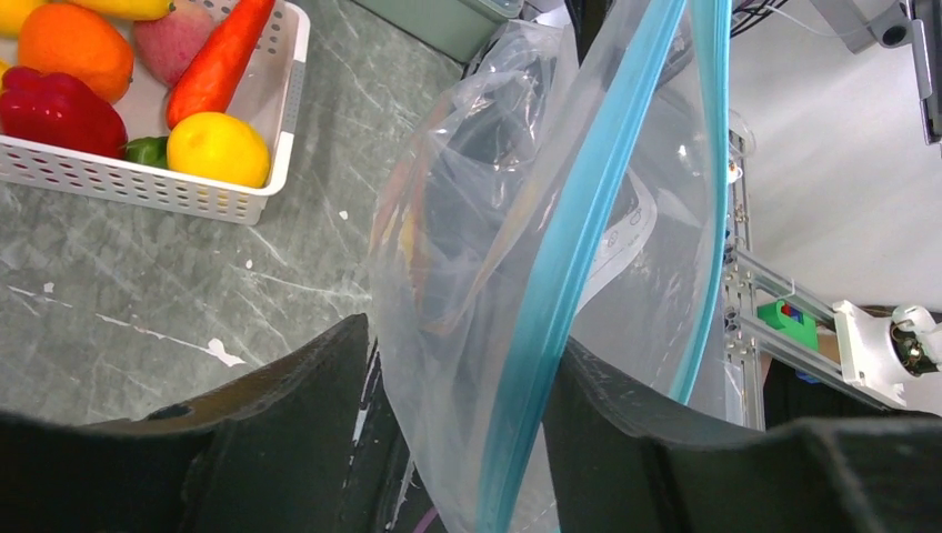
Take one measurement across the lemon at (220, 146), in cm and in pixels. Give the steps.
Physical size ~ 5.5 cm
Edges: (213, 179), (227, 115)
Size in pixels = sqrt((227 - 213)**2 + (179 - 115)**2) = 66 px
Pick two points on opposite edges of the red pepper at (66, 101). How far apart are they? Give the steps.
Physical size ~ 5.1 cm
Edges: (57, 145), (72, 76)
Size in pixels = sqrt((72 - 57)**2 + (145 - 76)**2) = 71 px
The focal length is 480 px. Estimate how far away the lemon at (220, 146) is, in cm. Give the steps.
Depth = focal length * physical size / size in pixels = 480 * 5.5 / 66 = 40.0 cm
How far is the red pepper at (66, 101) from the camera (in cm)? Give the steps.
Depth = focal length * physical size / size in pixels = 480 * 5.1 / 71 = 34.5 cm
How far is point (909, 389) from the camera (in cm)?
84.9
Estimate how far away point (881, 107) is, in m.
0.870
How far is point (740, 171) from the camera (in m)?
0.897
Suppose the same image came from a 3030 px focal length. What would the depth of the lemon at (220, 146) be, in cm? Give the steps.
Depth = focal length * physical size / size in pixels = 3030 * 5.5 / 66 = 252.5 cm
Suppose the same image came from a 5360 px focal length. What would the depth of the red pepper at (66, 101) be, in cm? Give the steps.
Depth = focal length * physical size / size in pixels = 5360 * 5.1 / 71 = 385.0 cm
